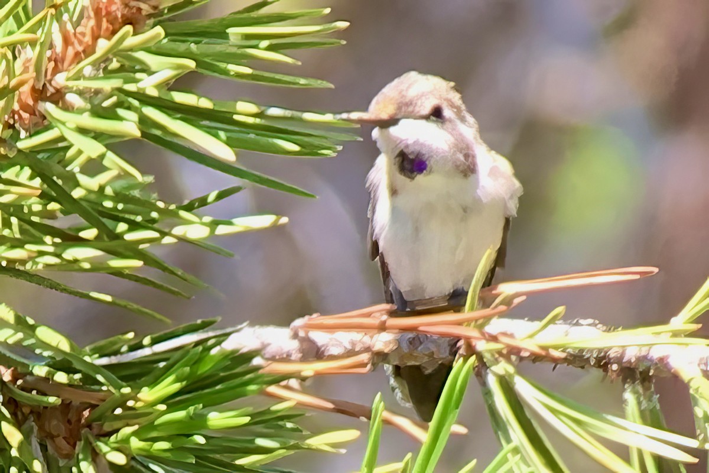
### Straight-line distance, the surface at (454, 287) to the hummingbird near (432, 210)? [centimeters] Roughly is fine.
Around 3 centimeters, point to point.

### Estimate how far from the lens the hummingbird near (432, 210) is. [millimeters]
Looks like 186 millimeters.

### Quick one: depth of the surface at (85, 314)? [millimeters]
Maybe 222 millimeters.

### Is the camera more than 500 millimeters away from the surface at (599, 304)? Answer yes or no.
no

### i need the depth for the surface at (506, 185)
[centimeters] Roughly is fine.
About 19 centimeters from the camera.

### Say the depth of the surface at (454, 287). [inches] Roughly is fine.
Close to 8 inches.

